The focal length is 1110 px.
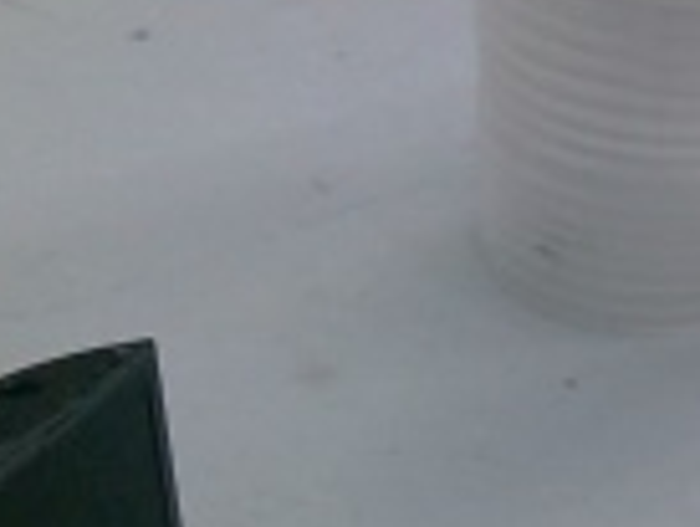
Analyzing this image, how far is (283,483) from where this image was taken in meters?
0.19

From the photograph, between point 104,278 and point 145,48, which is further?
point 145,48

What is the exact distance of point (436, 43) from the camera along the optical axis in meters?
0.33

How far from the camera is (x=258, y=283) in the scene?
0.779 feet

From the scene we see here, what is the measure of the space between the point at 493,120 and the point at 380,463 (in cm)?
7.1

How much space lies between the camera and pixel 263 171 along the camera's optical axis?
27.5 cm

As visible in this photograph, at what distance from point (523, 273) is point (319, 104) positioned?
0.10 m

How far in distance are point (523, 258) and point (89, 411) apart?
148 millimetres

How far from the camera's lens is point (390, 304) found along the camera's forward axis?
228mm

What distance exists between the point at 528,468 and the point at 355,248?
0.251ft

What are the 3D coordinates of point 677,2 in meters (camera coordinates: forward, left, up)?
(0.179, -0.053, 0.043)

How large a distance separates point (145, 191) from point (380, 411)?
94 millimetres

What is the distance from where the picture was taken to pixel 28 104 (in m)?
0.31

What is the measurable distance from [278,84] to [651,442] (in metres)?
0.16

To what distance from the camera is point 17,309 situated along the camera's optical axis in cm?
23.5

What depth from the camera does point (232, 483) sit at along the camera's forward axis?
0.19 m

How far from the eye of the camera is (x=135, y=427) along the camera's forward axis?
91 millimetres

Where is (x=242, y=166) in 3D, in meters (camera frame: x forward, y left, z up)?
(0.277, 0.023, 0.022)

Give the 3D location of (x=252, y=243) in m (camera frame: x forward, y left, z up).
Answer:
(0.250, 0.019, 0.004)
